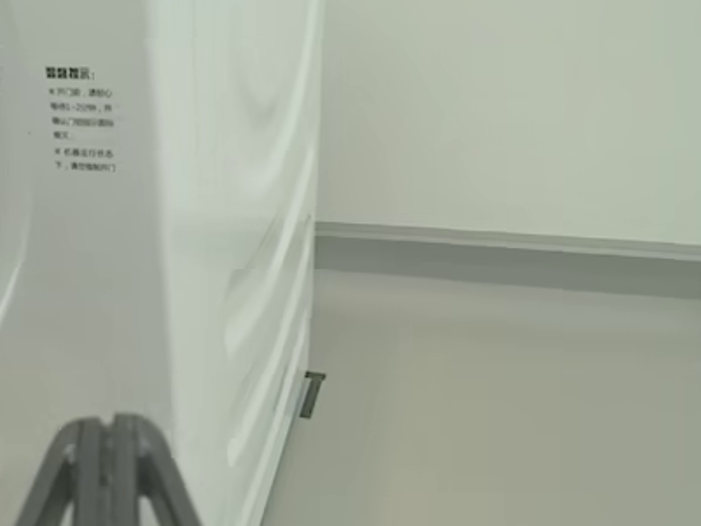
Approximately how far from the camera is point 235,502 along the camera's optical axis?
60.8 cm

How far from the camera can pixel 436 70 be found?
1022 mm

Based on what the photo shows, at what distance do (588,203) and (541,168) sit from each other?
69 mm

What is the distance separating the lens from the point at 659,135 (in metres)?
1.049

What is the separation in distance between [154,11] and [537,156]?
2.553 feet

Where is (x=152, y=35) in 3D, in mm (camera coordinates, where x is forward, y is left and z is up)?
(340, 77, 90)

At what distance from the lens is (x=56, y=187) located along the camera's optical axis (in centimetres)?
37.5

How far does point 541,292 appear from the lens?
3.791 feet

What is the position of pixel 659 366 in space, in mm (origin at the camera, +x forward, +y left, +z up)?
(1029, -317, -112)

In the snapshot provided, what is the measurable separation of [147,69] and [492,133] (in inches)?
29.50

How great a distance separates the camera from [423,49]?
1.010 meters

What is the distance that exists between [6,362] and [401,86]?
2.257ft

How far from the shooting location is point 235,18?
446 millimetres

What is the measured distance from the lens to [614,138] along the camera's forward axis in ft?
3.455

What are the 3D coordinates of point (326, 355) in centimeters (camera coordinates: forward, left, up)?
(99.5, 2.8, -10.4)

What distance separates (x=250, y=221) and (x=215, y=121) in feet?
0.404

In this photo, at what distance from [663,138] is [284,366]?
51.8 centimetres

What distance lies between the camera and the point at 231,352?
535 mm
